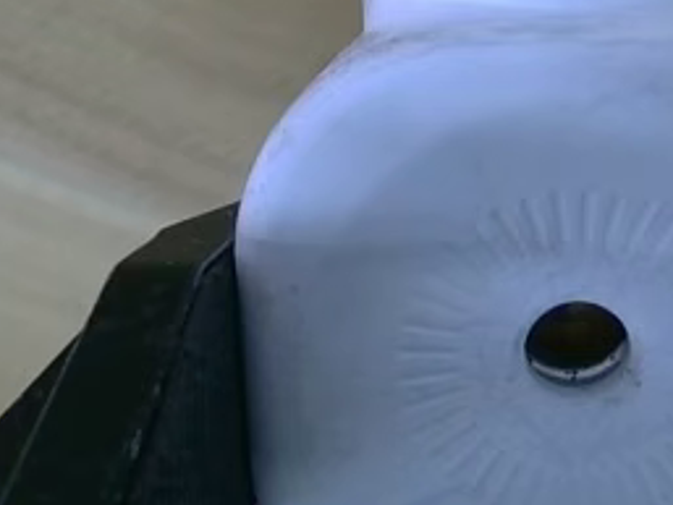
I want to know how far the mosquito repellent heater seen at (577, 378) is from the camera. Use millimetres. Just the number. 86
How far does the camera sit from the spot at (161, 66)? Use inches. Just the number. 6.2
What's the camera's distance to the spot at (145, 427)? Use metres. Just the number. 0.069
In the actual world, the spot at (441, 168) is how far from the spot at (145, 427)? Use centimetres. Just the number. 2.9
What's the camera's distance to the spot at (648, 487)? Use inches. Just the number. 3.4
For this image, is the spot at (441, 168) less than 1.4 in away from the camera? nope
